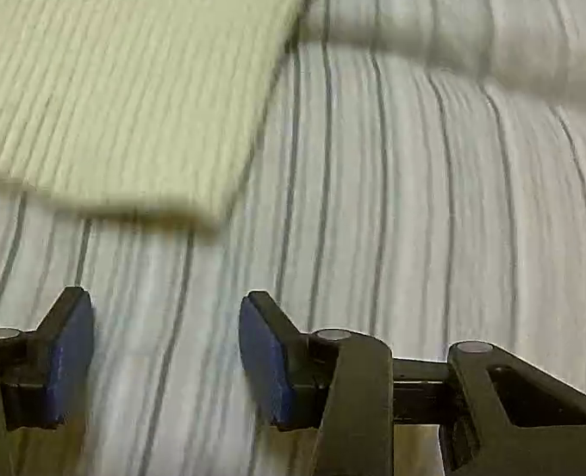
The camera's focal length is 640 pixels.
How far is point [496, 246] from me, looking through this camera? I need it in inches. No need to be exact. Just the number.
7
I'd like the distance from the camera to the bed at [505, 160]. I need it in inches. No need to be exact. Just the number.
8
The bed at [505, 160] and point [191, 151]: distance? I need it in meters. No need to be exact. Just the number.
0.10
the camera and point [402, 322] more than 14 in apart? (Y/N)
N
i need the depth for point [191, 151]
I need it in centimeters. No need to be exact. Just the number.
17
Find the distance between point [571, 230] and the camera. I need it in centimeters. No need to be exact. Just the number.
19
